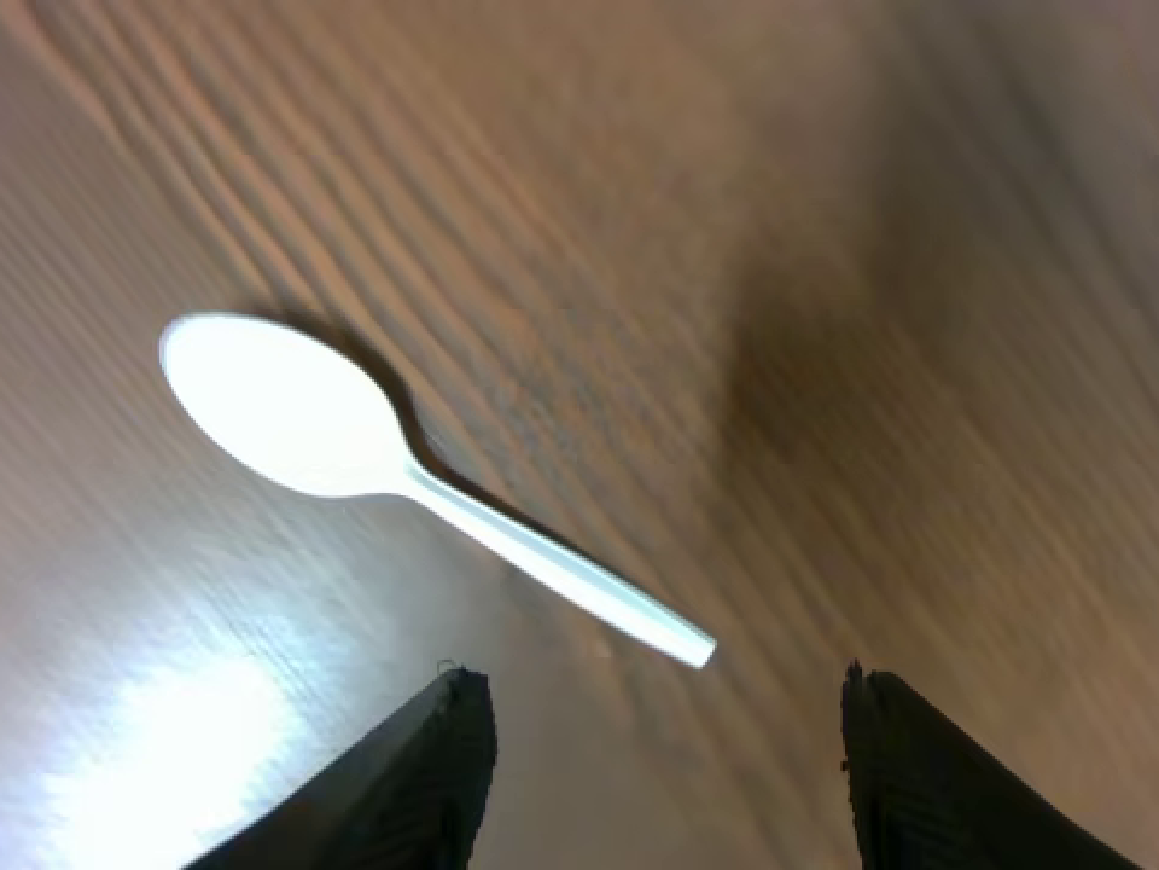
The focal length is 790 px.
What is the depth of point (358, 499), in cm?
22.4
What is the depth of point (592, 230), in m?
0.23
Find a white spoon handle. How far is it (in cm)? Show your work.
Pixel: (571, 576)
Endpoints: (413, 485), (709, 654)
Span in pixels = √((709 - 413)² + (654 - 485)²) = 341 px
Real span ≈ 10.1 cm
Depth = focal length × real span / span in pixels = 790 × 10.1 / 341 = 23.4 cm
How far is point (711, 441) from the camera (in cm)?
24.0
